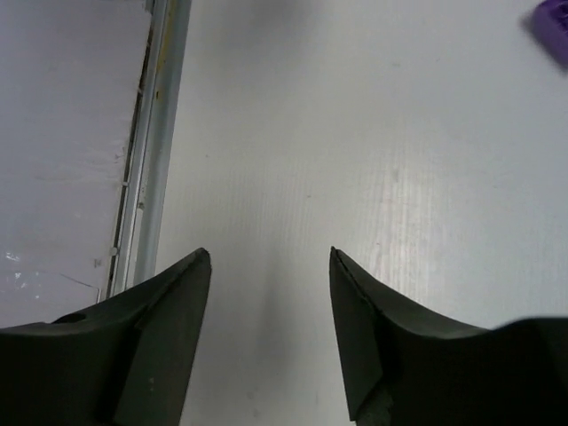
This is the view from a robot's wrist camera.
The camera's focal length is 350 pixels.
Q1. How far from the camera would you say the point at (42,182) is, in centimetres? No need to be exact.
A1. 34 centimetres

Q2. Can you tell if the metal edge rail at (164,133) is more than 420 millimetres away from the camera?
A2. no

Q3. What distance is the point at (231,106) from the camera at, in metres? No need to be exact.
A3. 0.33 metres

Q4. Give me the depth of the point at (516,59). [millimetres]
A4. 302 millimetres

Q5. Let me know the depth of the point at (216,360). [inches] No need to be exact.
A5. 12 inches

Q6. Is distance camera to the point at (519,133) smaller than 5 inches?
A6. no

